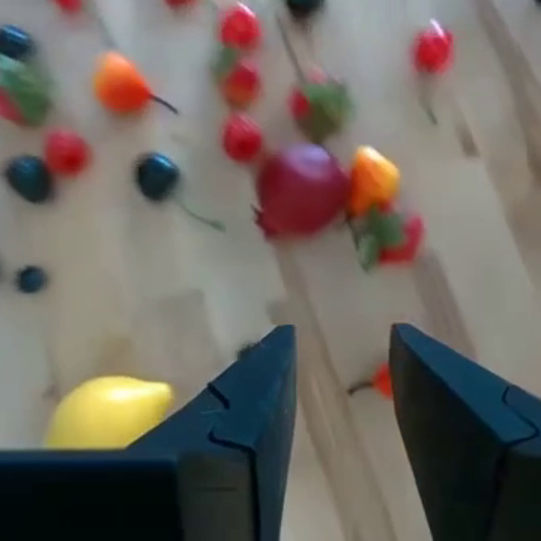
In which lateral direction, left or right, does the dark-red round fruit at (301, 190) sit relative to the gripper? Left.
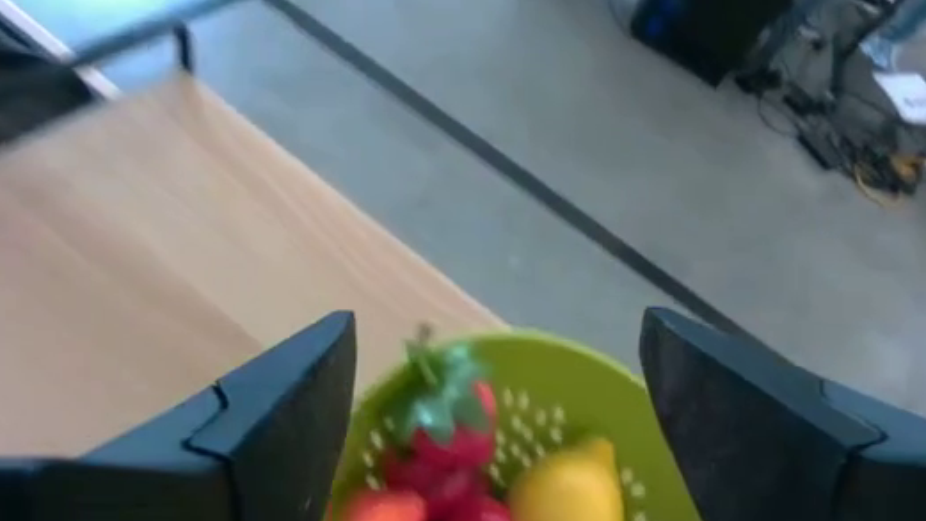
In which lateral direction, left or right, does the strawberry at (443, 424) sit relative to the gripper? Left.
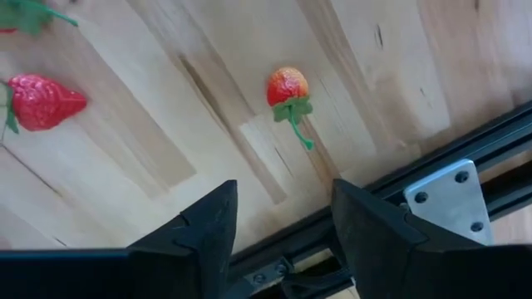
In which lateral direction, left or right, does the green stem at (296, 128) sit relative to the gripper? Right.
